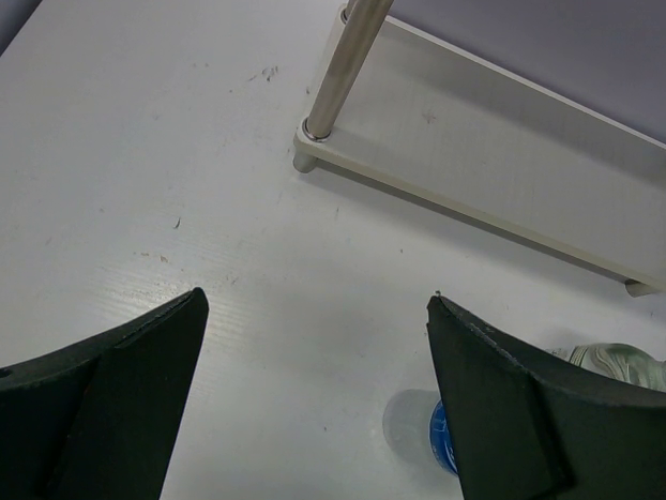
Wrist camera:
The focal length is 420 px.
(1) Between the spot at (23, 447) and the spot at (464, 398), which is further from where the shot was taken?
Solution: My answer is the spot at (464, 398).
(2) The spot at (601, 193) vs the spot at (482, 378): is the first one farther from the camera? Write 1 for yes and 0 for no.
Solution: 1
(3) What is the distance between the camera and the spot at (619, 246)? A rough figure will do.
Solution: Close to 473 mm.
(4) Please estimate how far the spot at (594, 29) lies from the spot at (557, 165). A rough figure will do.
Solution: Straight line: 188 mm.
(5) distance from camera to the spot at (557, 165)? A rough figure will do.
Solution: The camera is 484 mm from the spot at (557, 165).
(6) What distance separates the spot at (482, 378) from the spot at (23, 447)? A rough figure will do.
Solution: Around 88 mm.
